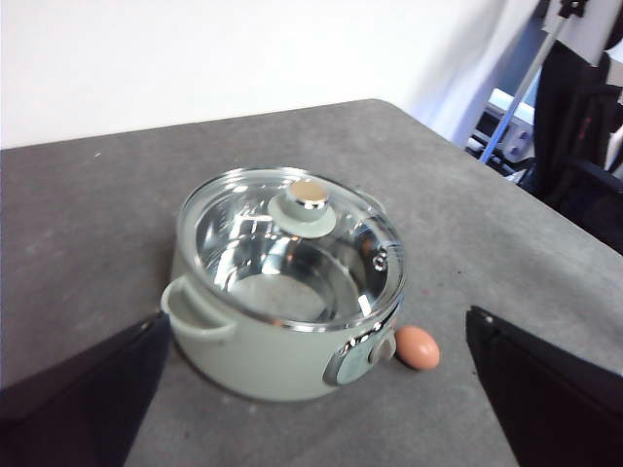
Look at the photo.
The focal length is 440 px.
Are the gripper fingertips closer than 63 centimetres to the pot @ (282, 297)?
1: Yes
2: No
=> 1: Yes
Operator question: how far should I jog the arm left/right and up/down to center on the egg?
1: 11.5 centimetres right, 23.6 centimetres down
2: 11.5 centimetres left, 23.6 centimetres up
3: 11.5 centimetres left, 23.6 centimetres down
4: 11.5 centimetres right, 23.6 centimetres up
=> 1: 11.5 centimetres right, 23.6 centimetres down
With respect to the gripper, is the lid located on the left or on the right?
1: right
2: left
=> 2: left
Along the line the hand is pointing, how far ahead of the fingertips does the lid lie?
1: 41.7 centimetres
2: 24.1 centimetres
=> 1: 41.7 centimetres
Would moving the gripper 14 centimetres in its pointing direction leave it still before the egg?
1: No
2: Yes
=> 2: Yes
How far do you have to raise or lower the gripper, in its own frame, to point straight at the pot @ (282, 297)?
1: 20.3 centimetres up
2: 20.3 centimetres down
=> 2: 20.3 centimetres down
